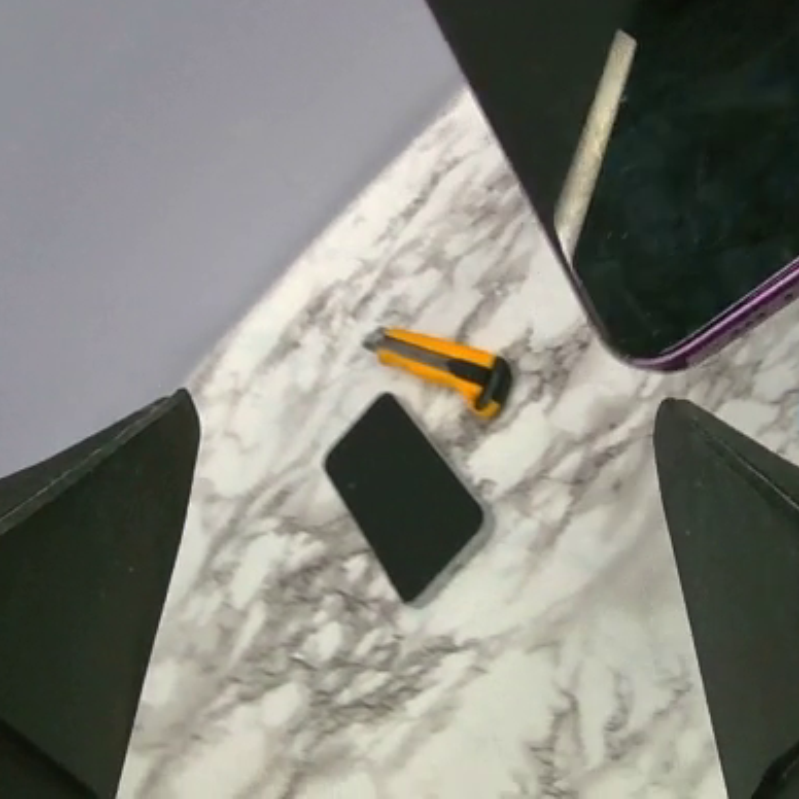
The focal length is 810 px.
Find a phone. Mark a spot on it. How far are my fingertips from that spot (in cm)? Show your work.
Where the fingertips would meet: at (425, 417), depth ≈ 14.9 cm
Phone: at (417, 511), depth ≈ 47.7 cm
Forward = object depth − fingertip depth = 47.7 − 14.9 = 32.8 cm
Right of the fingertips ≈ -2.0 cm
Down from the fingertips ≈ 9.7 cm
Total distance = √(forward² + right² + down²) = √(32.8² + (-2.0)² + 9.7²) = 34.3 cm
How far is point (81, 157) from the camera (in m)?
0.636
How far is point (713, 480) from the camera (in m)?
0.116
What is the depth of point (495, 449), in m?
0.480
